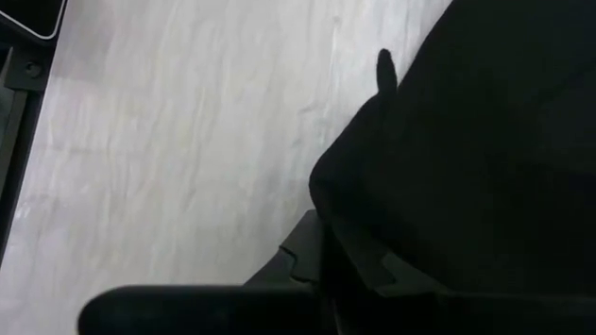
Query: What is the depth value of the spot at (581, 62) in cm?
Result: 12.3cm
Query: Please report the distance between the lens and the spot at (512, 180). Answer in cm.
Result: 11.9cm
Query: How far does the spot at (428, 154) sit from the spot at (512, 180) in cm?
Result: 3.4cm
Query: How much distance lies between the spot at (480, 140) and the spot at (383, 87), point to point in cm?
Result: 4.5cm
